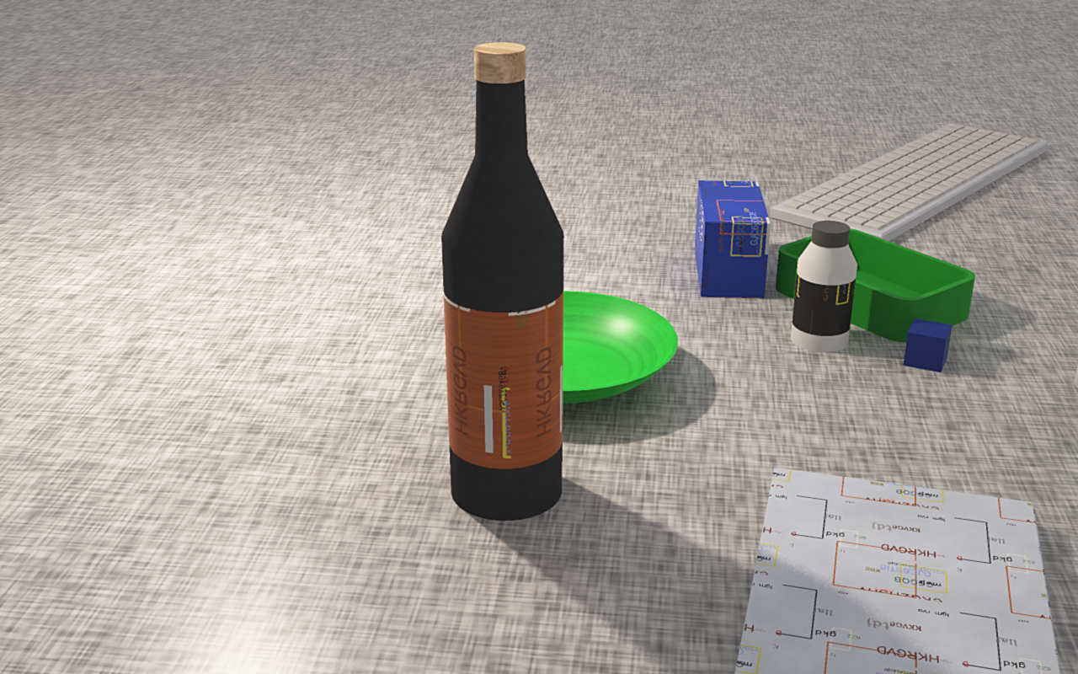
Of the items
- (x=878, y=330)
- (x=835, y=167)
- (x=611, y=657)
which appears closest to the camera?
(x=611, y=657)

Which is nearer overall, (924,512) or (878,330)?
(924,512)

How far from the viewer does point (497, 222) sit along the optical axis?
0.732m

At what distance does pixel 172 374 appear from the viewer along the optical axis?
1.003 meters

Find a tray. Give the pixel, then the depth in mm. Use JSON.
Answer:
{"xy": [895, 279], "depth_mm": 1160}

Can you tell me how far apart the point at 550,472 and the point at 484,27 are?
1571 millimetres

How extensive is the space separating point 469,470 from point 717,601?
0.593 feet

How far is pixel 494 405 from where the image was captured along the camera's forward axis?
30.55 inches

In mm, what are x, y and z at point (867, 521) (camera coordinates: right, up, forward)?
(207, -117, 781)

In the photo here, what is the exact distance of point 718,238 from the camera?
3.661 feet

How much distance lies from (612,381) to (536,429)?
203 mm

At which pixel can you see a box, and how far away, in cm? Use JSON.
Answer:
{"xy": [731, 239], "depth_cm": 111.5}

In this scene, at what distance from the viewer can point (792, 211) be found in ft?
4.304

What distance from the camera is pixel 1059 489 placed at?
2.774 ft

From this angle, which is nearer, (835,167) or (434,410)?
(434,410)

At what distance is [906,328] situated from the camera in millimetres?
1049

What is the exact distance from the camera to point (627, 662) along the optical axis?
68.7 cm

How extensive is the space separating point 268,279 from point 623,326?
0.362m

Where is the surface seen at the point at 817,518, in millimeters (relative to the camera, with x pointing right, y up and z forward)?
(176, -115, 785)
